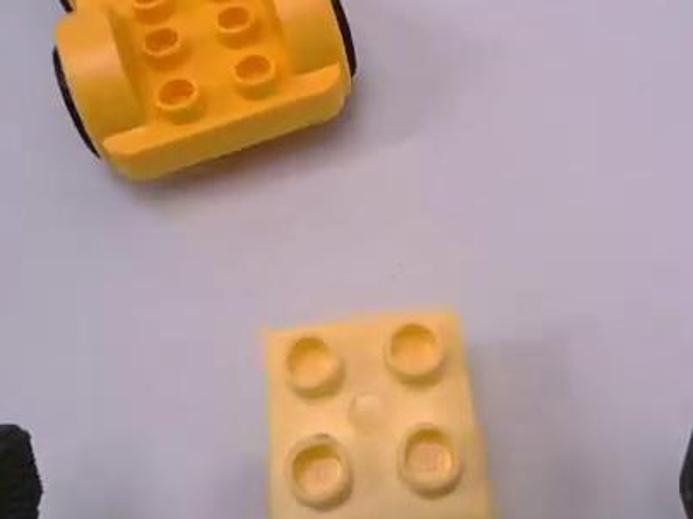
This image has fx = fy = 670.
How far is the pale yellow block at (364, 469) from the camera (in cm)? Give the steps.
Real size: about 3.1 cm
Opposite edges: (267, 475), (485, 462)
Size in pixels = sqrt((485 - 267)^2 + (475 - 462)^2) = 218 px
Depth = focal length * real size / size in pixels = 670 * 3.1 / 218 = 9.5 cm
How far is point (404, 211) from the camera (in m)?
0.145
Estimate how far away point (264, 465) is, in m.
0.119
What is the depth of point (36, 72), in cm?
17.6
